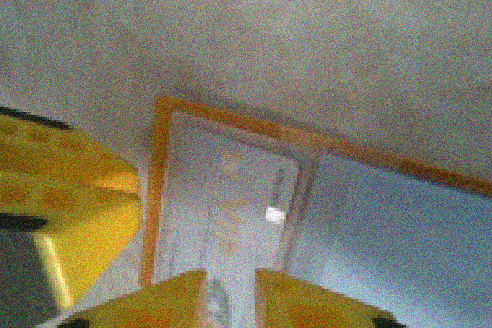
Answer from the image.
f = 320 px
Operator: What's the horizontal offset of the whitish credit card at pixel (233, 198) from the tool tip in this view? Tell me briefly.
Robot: 0.1 centimeters to the right or so.
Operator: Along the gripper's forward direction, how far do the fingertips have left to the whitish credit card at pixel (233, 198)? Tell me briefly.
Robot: The whitish credit card at pixel (233, 198): 4.3 centimeters.
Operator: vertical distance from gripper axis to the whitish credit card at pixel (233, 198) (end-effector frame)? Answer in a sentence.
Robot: Go 0.3 centimeters up.
